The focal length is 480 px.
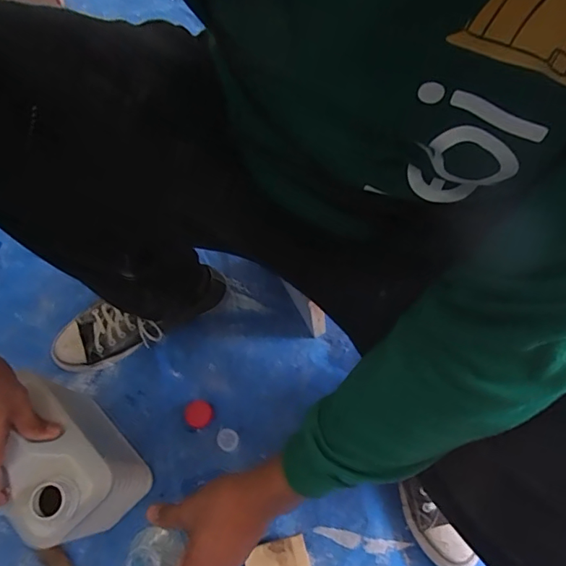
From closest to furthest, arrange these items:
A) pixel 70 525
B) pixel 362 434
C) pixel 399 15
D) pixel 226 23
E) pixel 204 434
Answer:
1. pixel 399 15
2. pixel 226 23
3. pixel 362 434
4. pixel 70 525
5. pixel 204 434

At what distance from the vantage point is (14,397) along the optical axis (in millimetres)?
455

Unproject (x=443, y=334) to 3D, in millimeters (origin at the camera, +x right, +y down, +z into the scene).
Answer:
(102, 33, 315)

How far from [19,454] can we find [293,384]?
0.38m

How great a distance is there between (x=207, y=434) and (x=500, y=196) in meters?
0.54

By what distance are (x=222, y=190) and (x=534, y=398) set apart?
29.5 centimetres

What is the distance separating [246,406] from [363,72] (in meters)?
0.54

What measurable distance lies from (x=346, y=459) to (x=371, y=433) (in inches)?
1.27

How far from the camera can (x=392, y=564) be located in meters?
0.63

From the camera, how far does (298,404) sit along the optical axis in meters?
0.71

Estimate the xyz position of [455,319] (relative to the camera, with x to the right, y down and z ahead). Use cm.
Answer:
(10.8, 2.3, 30.9)

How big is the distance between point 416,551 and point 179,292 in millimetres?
466

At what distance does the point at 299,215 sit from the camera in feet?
1.48

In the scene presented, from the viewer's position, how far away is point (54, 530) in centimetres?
46.2

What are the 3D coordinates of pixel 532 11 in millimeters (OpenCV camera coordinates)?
(102, -112, 206)

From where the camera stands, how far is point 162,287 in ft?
2.11

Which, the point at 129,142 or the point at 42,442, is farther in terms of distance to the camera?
the point at 42,442

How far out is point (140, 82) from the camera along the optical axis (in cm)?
41.3

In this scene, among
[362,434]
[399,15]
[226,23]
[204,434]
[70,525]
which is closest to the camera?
[399,15]

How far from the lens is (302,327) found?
2.515 feet

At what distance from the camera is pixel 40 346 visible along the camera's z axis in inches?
29.36

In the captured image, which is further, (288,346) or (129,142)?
(288,346)
